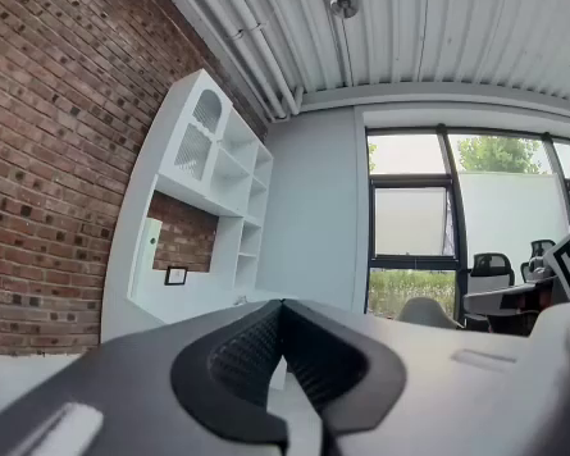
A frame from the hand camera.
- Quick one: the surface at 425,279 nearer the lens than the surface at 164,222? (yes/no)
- No.
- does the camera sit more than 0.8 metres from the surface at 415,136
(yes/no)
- Yes.
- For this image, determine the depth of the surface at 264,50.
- 1.174 metres, roughly.
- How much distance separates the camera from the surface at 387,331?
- Maybe 0.070 metres.
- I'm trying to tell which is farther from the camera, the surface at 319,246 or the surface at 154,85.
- The surface at 319,246 is the farther one.
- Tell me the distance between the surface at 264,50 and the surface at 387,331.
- Around 1.845 metres.
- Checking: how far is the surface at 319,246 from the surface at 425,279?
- Around 1.168 metres.
